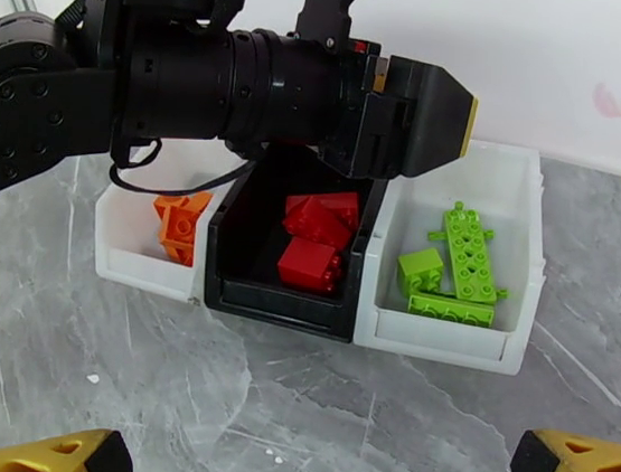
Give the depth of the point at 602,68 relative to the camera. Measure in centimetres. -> About 39.2 centimetres from the camera.
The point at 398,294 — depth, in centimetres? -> About 37.3 centimetres from the camera.
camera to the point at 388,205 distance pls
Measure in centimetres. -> Somewhere near 33.8 centimetres.
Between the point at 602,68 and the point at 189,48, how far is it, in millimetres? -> Straight line: 424 millimetres.
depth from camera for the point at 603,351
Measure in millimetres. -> Roughly 311 millimetres from the viewpoint.
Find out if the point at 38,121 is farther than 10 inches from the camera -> no
